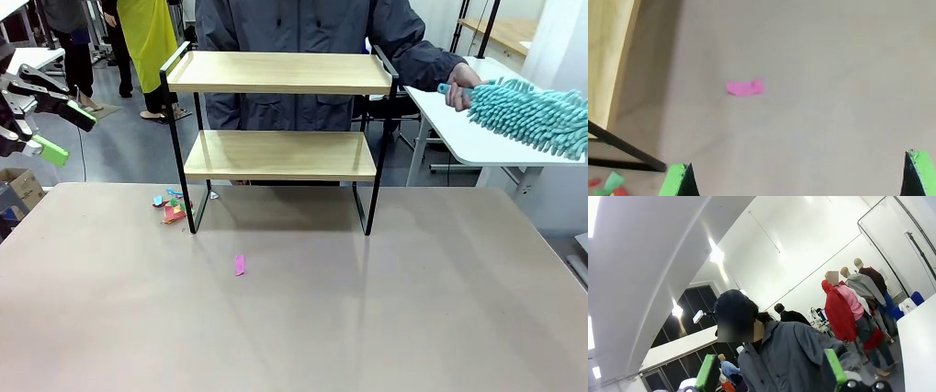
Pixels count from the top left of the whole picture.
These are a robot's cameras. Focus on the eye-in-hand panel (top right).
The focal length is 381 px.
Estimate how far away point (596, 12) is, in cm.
41.0
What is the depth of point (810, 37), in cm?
54.7
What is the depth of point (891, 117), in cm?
48.0
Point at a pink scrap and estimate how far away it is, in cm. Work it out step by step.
Location: (744, 87)
Edge pixels: (727, 90), (763, 87)
Size in pixels = sqrt((763 - 727)**2 + (90 - 87)**2) = 36 px
True size ~ 5.1 cm
Depth = focal length * true size / size in pixels = 381 * 5.1 / 36 = 54.0 cm
